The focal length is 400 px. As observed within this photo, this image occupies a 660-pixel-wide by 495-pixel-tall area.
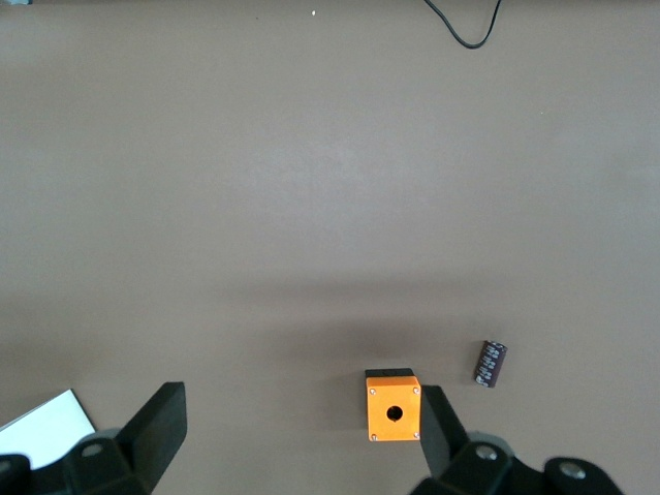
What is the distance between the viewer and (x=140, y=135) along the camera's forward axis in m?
0.580

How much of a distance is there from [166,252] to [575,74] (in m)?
0.641

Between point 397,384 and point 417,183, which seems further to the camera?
point 417,183

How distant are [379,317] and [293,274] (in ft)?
0.467

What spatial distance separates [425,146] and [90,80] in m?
0.491

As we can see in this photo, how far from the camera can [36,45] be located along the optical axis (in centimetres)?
57.3

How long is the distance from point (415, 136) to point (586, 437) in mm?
523

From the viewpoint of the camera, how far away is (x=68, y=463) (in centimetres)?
10.1

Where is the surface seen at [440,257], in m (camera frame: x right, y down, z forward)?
(0.162, 0.015, 0.583)

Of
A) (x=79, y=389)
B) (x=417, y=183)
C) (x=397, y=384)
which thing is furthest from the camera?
(x=79, y=389)

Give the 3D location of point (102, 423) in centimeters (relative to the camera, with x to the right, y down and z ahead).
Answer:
(-35.3, 27.3, 61.6)

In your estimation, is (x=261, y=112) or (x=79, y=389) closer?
(x=261, y=112)

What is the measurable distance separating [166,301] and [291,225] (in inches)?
8.66

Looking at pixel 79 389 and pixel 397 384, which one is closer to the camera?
pixel 397 384

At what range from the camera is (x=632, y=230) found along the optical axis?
1.879 feet

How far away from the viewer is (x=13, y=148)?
0.586m

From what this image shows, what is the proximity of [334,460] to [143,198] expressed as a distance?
0.489 m

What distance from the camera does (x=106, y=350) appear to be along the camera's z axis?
0.607 meters

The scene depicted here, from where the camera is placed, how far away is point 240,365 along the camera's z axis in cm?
60.3

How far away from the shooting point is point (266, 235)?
587mm

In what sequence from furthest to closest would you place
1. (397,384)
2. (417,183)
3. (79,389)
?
1. (79,389)
2. (417,183)
3. (397,384)

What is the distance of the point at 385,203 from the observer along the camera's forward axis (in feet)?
1.899

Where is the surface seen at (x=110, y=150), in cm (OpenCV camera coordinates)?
(-32.1, -14.2, 58.3)
